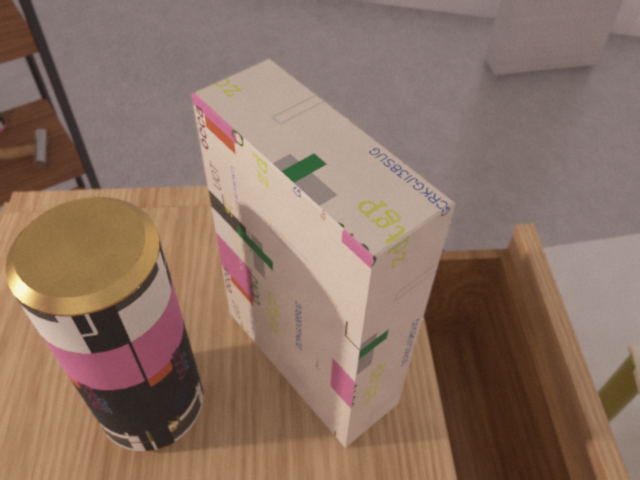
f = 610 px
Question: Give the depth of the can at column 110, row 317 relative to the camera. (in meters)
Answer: ~0.208 meters

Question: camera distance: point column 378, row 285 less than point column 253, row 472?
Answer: Yep

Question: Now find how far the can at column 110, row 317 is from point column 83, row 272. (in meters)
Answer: ~0.018 meters

